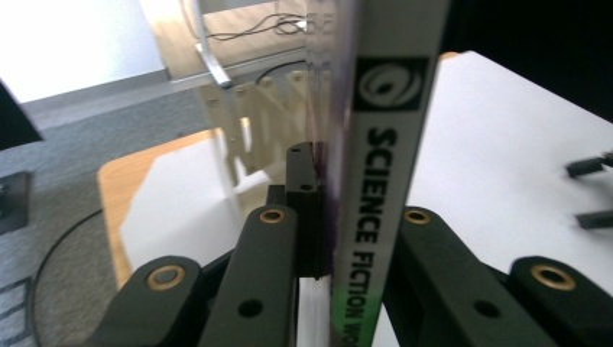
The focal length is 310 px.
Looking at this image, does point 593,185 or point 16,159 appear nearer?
point 593,185

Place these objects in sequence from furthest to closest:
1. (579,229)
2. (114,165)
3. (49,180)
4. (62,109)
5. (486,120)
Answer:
(62,109)
(49,180)
(486,120)
(114,165)
(579,229)

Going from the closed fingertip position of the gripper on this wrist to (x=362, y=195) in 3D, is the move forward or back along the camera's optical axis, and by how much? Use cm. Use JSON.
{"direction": "back", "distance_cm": 6.0}

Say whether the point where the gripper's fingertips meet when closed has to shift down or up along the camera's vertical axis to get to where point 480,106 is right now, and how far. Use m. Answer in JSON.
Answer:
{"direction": "up", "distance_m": 0.126}

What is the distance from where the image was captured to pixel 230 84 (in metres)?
1.748

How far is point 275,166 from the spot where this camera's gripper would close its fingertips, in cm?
29.4

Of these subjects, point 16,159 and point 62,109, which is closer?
point 16,159

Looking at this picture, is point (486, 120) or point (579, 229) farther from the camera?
point (486, 120)

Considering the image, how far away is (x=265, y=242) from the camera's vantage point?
68 mm

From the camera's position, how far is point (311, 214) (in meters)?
0.086

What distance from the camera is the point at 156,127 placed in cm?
152.2

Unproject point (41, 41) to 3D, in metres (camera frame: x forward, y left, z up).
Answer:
(1.372, 1.169, 0.584)

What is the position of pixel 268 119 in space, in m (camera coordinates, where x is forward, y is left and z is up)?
(0.348, 0.043, 0.060)

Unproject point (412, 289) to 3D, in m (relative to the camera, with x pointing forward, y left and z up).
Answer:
(0.067, -0.023, -0.025)

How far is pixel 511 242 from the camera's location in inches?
15.25

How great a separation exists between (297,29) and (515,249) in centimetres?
220.8

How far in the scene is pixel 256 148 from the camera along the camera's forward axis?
0.381 m

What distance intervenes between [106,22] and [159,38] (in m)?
0.709

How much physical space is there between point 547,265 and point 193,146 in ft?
1.602

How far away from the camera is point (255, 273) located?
0.191 feet

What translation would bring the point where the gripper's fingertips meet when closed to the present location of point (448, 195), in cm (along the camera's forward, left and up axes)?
(32.1, -18.7, -2.9)

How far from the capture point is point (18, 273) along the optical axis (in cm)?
103.8

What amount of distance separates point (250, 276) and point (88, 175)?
1.559 m

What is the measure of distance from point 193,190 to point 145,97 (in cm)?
149.3

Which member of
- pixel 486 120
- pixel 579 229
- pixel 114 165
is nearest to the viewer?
pixel 579 229

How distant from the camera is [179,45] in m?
2.060

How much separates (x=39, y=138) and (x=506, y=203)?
4.694 ft
